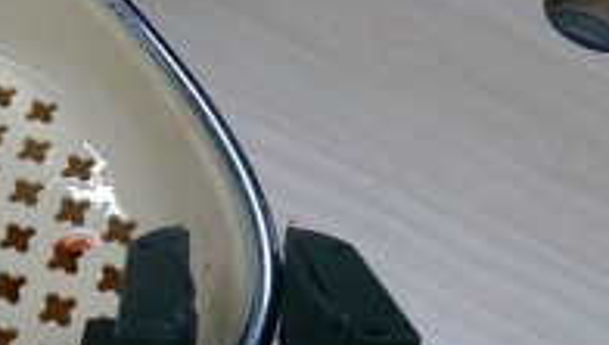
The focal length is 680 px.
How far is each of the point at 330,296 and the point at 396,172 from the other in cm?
20.3

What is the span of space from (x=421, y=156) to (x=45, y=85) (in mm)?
175

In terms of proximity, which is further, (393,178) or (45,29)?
(393,178)

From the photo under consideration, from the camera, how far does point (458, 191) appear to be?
0.935ft

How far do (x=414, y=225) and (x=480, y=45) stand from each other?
0.11 metres

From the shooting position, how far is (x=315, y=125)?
0.960 feet

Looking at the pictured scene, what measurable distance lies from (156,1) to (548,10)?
194mm

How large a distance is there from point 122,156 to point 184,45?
17.5 centimetres

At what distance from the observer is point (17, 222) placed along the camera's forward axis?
12.5 centimetres

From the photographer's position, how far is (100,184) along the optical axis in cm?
13.7

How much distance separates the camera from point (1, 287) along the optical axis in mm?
114

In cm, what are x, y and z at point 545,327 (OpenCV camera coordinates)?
(8.4, 5.6, 25.6)

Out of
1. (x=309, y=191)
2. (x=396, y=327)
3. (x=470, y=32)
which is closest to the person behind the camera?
(x=396, y=327)

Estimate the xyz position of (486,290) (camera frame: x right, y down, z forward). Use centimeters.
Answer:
(6.5, 4.4, 26.0)

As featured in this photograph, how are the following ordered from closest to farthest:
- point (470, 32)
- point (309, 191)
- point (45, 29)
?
point (45, 29), point (309, 191), point (470, 32)

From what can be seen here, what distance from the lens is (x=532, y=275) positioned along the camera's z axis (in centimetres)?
26.7

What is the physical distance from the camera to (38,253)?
0.397 feet

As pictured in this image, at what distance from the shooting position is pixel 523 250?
0.27 metres

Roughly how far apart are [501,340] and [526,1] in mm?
181

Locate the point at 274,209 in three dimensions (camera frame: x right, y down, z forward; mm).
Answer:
(-12, 15, 265)

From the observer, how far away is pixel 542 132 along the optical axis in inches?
12.21

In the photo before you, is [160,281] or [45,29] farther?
[45,29]

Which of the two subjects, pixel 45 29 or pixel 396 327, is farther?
pixel 45 29
